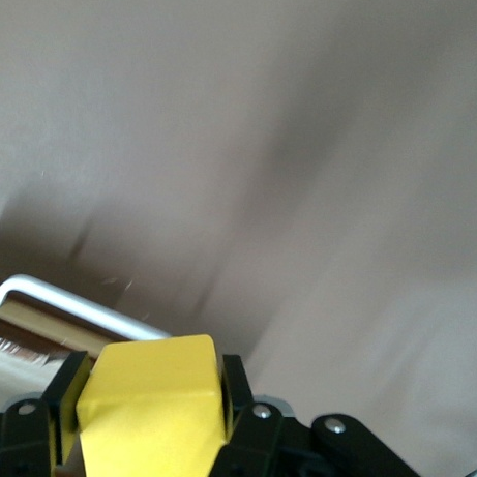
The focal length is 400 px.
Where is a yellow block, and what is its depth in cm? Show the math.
Position in the image: (150, 404)
Opposite edges: (78, 417), (221, 404)
Apparent size = √((221 − 78)² + (417 − 404)²) = 144 px
Actual size ≈ 4.5 cm
Depth = focal length × actual size ÷ apparent size = 400 × 4.5 ÷ 144 = 12.5 cm
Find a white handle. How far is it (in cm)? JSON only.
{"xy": [124, 326], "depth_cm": 35.0}
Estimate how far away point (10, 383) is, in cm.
39.4
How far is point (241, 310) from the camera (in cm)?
52.1
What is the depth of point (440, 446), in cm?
59.8
